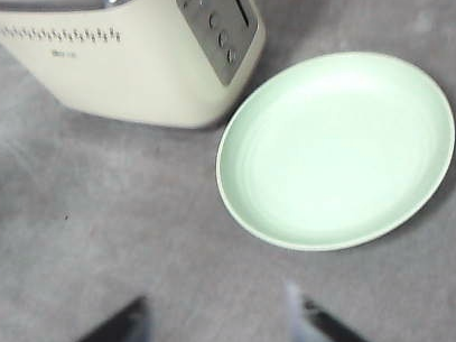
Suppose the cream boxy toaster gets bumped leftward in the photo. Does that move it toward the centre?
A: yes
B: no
B
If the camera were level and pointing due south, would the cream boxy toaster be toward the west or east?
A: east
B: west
A
